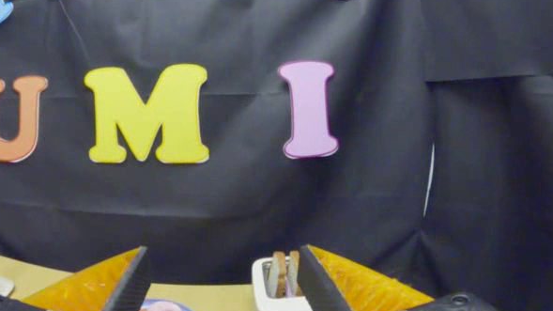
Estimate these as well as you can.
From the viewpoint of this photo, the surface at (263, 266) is 0.588 m away.
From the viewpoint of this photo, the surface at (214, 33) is 0.746 m away.
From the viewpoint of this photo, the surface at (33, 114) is 0.644 m away.
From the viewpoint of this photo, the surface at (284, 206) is 0.841 m away.
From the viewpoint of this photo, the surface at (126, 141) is 0.733 m away.
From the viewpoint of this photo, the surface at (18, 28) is 0.583 m away.
